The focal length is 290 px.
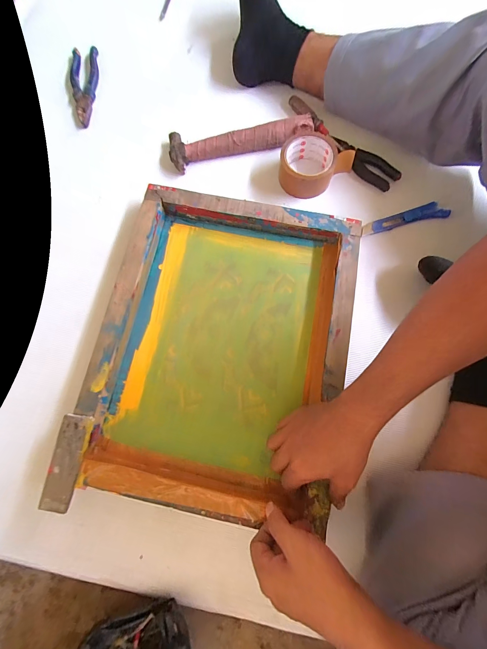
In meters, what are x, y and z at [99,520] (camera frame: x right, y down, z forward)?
(-0.202, 0.275, 0.402)

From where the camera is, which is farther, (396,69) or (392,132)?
(392,132)

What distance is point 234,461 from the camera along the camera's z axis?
15.82 inches

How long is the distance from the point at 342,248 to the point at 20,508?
2.013ft

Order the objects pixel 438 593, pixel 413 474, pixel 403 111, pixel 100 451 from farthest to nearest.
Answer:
pixel 403 111 → pixel 100 451 → pixel 413 474 → pixel 438 593

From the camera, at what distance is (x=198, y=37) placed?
57.0cm

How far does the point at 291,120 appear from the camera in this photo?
1.630ft

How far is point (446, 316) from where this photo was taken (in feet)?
0.861

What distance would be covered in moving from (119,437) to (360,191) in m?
0.583

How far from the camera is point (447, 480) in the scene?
344 millimetres

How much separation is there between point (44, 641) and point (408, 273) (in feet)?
2.474

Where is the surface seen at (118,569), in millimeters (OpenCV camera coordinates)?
(-170, 335, 392)

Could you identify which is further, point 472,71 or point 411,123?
point 411,123

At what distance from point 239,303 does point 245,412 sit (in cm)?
16.7

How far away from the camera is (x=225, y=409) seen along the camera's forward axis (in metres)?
0.422

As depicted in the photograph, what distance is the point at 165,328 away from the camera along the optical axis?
17.68 inches

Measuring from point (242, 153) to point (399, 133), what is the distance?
0.265m

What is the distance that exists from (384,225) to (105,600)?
0.709m

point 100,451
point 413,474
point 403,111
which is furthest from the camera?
point 403,111

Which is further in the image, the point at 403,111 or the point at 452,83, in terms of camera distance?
the point at 403,111

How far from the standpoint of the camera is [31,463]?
43.6 centimetres

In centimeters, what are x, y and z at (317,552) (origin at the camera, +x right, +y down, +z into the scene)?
(7.1, 21.9, 27.6)

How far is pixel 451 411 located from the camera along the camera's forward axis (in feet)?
1.214
